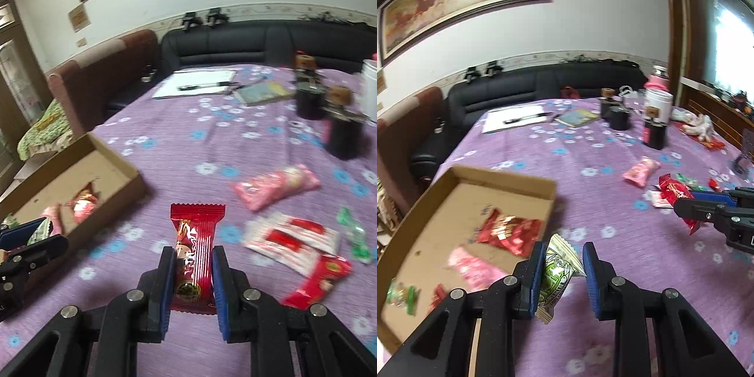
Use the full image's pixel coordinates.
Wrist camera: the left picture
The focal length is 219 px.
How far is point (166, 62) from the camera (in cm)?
141.0
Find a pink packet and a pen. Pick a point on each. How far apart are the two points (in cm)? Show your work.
Pink packet: pixel (277, 184), depth ≈ 22.7 cm
Pen: pixel (195, 86), depth ≈ 50.8 cm
Gap in the image plane ≈ 27.8 cm
Depth gap = 50.8 − 22.7 = 28.1 cm
Straight-line distance = √(gap in the image plane² + depth gap²) = √(27.8² + 28.1²) = 39.5 cm
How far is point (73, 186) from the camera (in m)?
0.33
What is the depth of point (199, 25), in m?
1.28
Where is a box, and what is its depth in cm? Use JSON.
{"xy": [120, 165], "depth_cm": 31.2}
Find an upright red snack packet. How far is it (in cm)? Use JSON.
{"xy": [196, 226], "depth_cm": 12.9}
